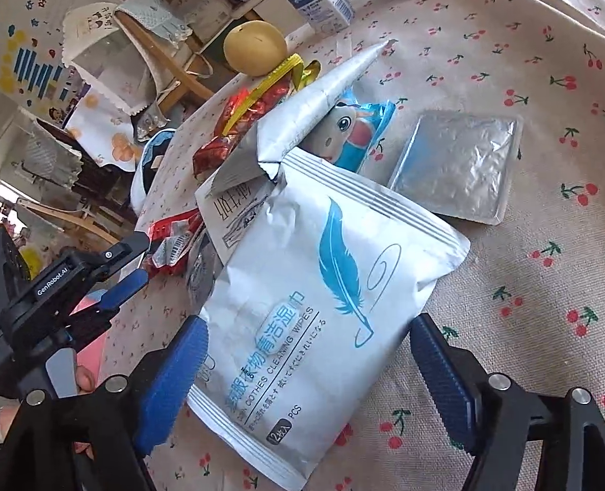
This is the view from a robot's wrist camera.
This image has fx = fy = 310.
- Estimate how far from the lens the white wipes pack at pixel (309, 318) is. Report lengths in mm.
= 125
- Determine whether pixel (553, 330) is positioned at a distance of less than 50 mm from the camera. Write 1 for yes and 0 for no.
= 0
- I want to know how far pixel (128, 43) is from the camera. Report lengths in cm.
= 109.8
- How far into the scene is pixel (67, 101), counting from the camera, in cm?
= 183.8
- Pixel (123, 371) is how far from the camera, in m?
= 0.292
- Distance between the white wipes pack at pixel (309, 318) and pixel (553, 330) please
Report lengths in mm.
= 97
